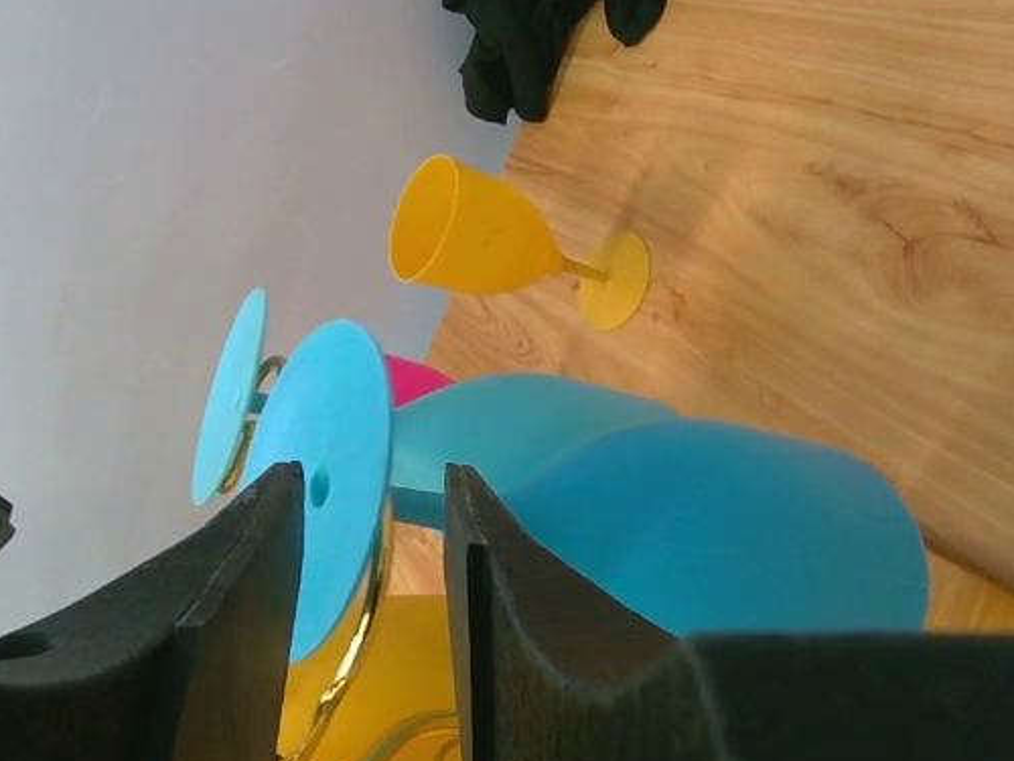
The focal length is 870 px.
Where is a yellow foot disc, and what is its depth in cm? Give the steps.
Position in the image: (609, 301)
Opposite edges: (598, 329), (633, 234)
Size in pixels = sqrt((633 - 598)^2 + (329 - 234)^2) = 101 px
Physical size ≈ 7.3 cm
Distance = focal length * physical size / size in pixels = 870 * 7.3 / 101 = 62.9 cm
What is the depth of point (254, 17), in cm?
73.7
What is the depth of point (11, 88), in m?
0.695
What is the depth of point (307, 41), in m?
0.760
